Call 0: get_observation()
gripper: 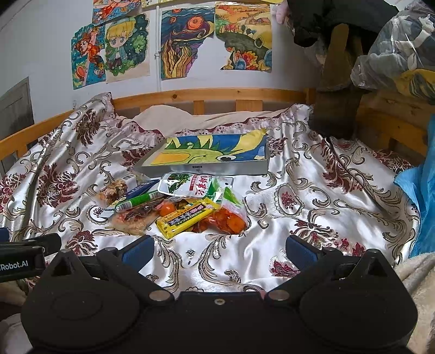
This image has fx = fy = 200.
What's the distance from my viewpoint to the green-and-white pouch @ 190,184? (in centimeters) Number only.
43.7
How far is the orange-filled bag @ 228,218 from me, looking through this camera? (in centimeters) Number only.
30.9
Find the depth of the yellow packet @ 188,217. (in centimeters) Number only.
34.2
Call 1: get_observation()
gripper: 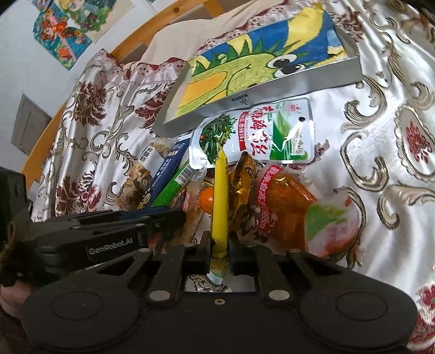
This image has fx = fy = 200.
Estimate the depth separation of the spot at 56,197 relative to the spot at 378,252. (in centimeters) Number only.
21.9
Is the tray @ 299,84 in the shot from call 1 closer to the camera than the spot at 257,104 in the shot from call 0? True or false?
True
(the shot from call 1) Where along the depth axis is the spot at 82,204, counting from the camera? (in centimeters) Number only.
37.6
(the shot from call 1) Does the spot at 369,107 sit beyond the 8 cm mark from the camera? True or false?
True
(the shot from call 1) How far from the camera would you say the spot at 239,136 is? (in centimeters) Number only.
23.4
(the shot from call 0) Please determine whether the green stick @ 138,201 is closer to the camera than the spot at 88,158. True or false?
True
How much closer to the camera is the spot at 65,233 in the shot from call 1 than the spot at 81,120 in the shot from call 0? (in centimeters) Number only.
45.5
